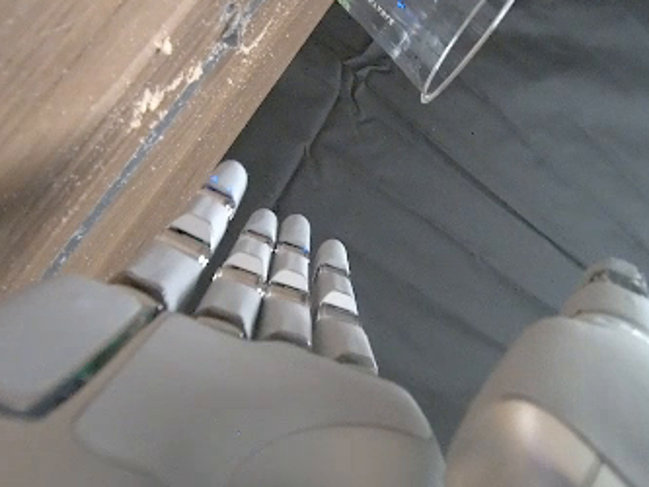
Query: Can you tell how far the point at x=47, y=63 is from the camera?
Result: 14.3 centimeters
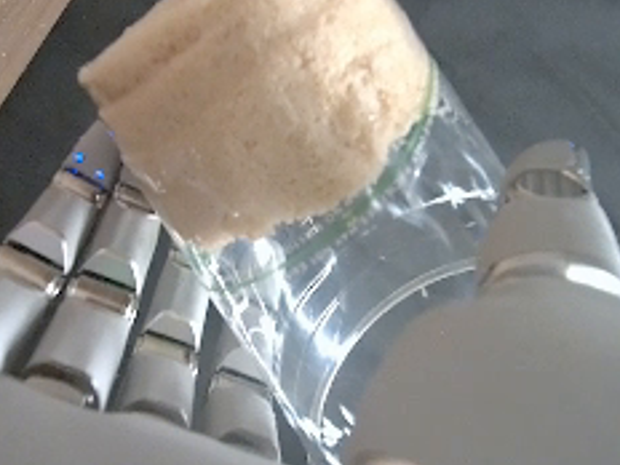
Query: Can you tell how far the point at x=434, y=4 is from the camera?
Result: 65.4 centimeters
